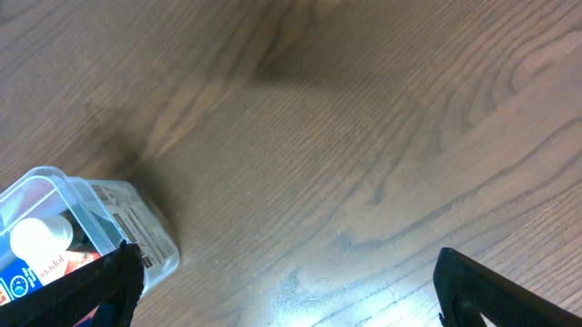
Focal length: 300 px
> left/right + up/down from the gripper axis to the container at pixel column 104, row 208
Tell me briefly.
Move 0.148 meters left and 0.060 meters down.
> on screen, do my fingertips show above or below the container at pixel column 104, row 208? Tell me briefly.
In the 2D image, the fingertips are below the container at pixel column 104, row 208.
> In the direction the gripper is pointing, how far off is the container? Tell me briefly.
Estimated 0.125 meters.
